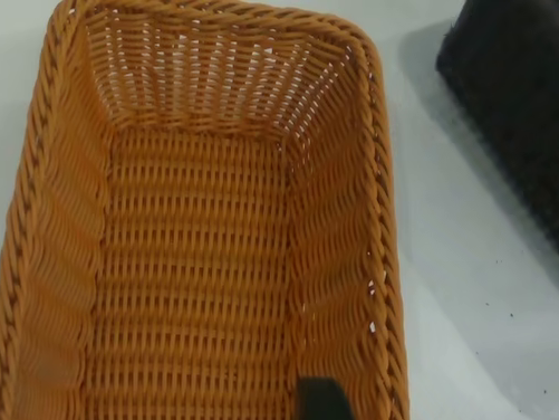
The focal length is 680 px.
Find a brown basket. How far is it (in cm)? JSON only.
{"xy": [200, 259], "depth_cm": 43.4}
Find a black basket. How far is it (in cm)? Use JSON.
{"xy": [498, 60], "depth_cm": 45.7}
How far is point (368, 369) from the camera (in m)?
0.344
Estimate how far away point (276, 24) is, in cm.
41.7
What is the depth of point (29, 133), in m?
0.369
